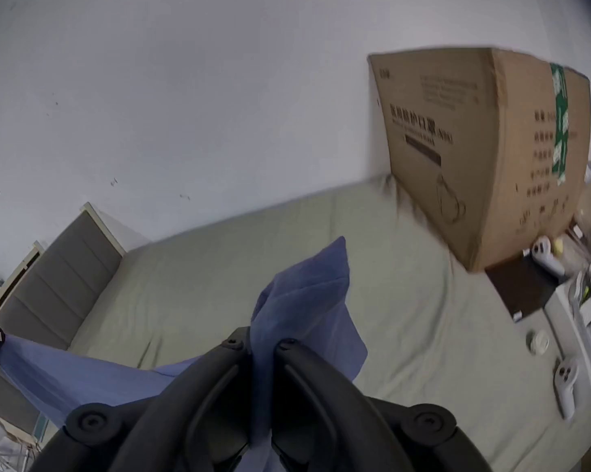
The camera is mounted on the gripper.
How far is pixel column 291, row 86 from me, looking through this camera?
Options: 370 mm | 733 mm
733 mm
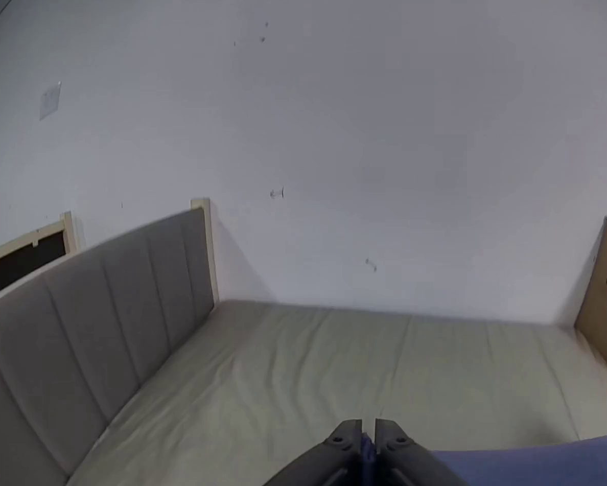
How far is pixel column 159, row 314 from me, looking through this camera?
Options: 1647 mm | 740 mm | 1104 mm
740 mm
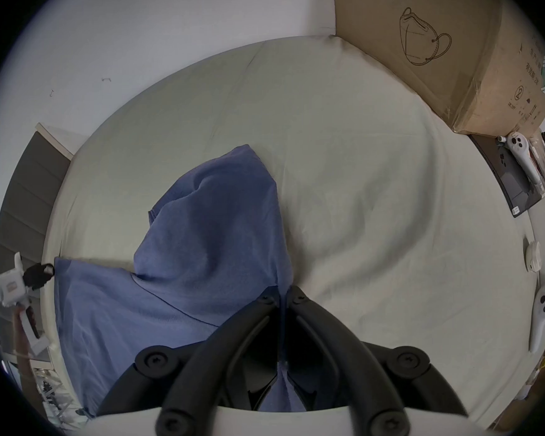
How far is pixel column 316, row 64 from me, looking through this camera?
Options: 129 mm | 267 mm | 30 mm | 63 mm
267 mm
